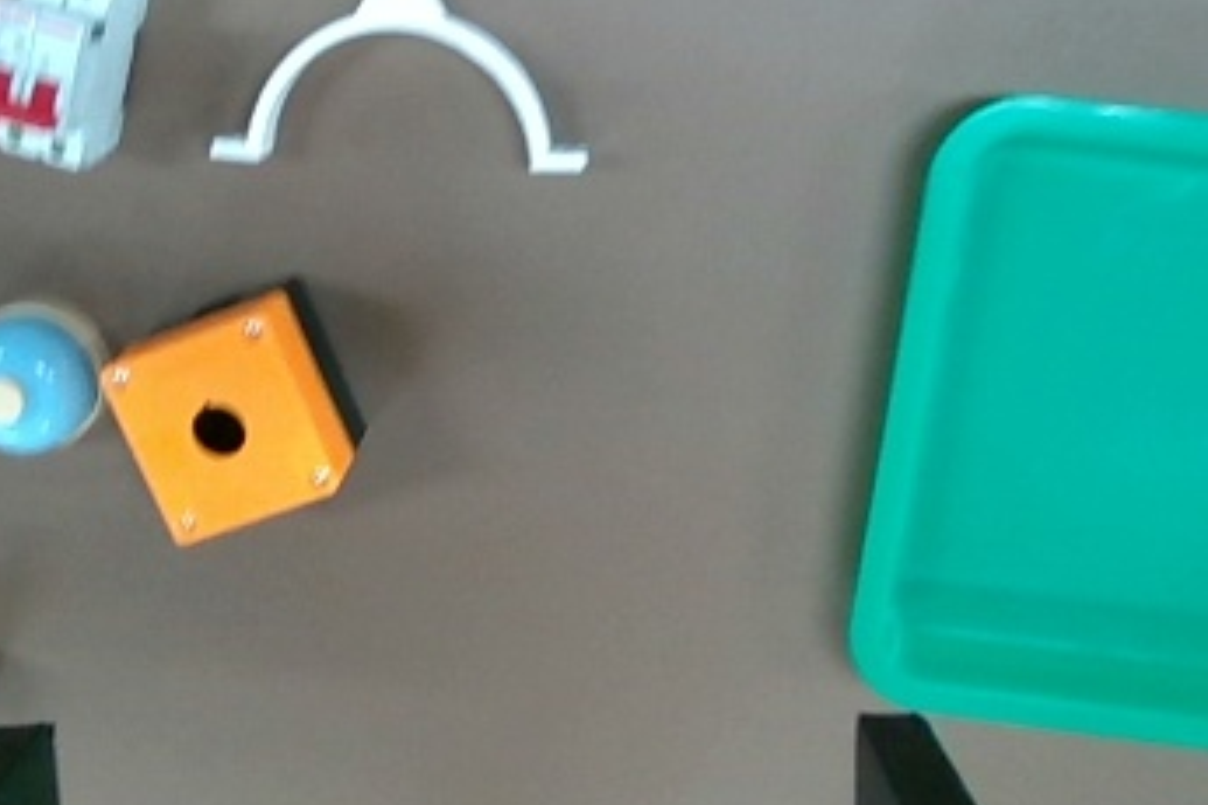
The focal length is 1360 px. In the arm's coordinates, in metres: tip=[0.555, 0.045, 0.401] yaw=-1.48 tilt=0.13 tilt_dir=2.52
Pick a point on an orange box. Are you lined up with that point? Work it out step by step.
Orange box: at (232, 404)
Where the gripper would land: (597, 181)
Gap right in the picture ≈ -0.139 m
Gap up in the picture ≈ -0.077 m
Picture right, in the arm's axes = (cos(yaw), sin(yaw)) = (cos(-1.48), sin(-1.48)) = (0.091, -0.996)
Picture up, in the arm's axes = (-sin(yaw), cos(yaw)) = (0.996, 0.091)
Move = gap right × picture right + gap up × picture up = -0.139 × (0.091, -0.996) + (-0.077) × (0.996, 0.091) = (-0.089, 0.131) m
Target = tip + move = (0.555, 0.045) + (-0.089, 0.131) = (0.466, 0.176) m
Length of the move = √((-0.089)² + 0.131²) = 0.158 m
Lined up (within 0.02 m)? 0.158 ≥ 0.02, so no
